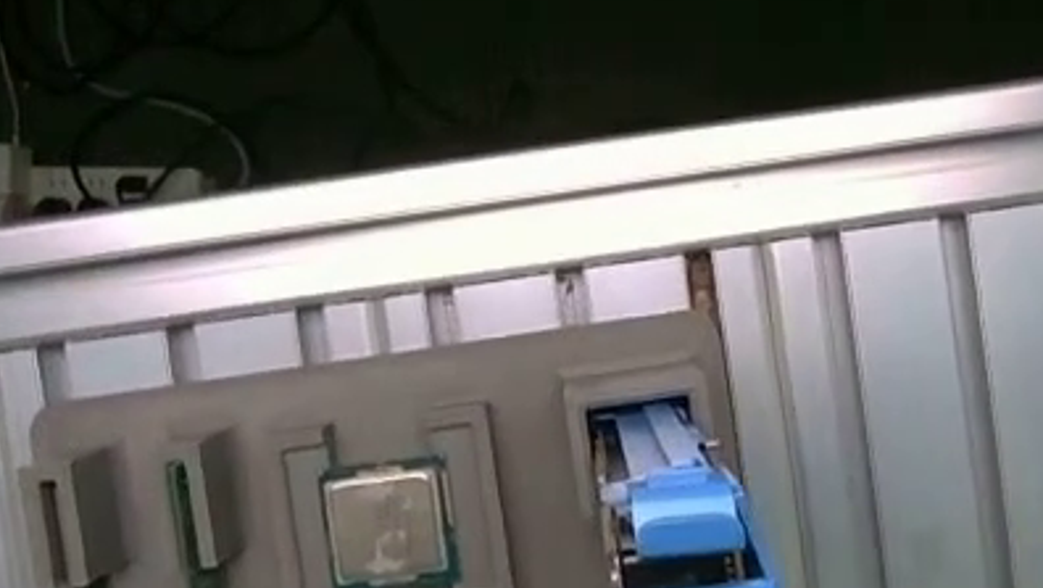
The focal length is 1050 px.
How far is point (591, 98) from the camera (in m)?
1.138
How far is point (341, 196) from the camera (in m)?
0.314
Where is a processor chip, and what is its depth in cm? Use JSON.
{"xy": [388, 531], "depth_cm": 29.6}
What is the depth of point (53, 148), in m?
1.135
